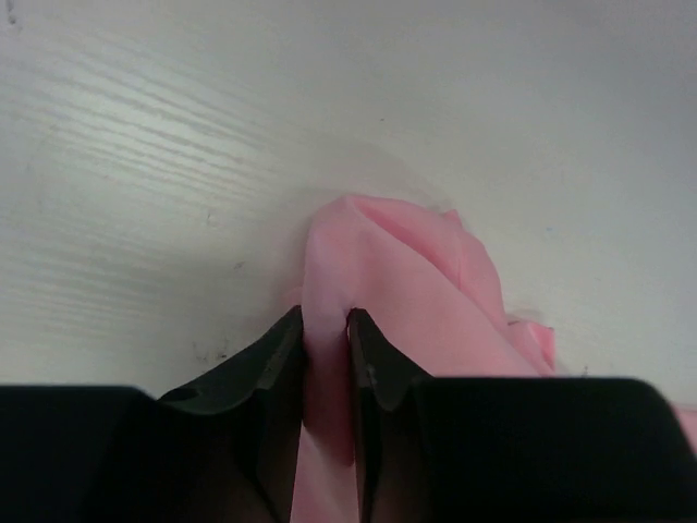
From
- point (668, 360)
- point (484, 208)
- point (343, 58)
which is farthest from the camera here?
point (668, 360)

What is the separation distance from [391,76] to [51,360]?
0.538 ft

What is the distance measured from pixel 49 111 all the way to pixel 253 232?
7.5 centimetres

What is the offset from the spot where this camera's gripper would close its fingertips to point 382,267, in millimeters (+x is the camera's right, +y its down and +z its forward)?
(20, -17, 15)

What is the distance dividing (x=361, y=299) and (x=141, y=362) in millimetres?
82

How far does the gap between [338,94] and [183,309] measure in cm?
10.2

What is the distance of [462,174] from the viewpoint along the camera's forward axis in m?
0.190

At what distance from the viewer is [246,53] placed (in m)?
0.154

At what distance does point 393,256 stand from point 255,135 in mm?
69

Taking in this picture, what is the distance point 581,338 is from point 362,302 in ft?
0.446

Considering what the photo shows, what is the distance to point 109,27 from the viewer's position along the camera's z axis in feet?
0.456

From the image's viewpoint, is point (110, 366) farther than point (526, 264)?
No

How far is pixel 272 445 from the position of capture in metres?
0.090

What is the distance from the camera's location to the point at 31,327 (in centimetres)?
13.8

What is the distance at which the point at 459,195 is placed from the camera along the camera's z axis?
19.0 cm

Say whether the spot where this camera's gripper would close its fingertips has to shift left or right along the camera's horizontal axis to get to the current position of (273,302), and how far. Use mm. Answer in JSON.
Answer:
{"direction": "left", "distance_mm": 22}

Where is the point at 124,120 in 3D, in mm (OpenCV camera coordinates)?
(-74, -50, 143)

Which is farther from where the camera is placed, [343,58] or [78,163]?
[343,58]

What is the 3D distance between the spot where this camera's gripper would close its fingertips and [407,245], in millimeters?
44

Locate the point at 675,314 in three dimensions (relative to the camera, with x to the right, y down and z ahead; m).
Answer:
(0.197, 0.027, 0.249)

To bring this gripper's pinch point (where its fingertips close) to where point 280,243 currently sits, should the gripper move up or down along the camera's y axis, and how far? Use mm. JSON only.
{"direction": "up", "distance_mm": 26}

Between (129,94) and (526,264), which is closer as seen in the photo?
(129,94)

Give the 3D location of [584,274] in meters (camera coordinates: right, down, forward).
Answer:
(0.126, 0.003, 0.221)

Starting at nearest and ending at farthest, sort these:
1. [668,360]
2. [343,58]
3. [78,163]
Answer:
[78,163]
[343,58]
[668,360]

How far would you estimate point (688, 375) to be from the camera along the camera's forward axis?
258mm

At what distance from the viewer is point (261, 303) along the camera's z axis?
0.164 metres

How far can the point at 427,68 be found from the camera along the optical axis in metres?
0.180
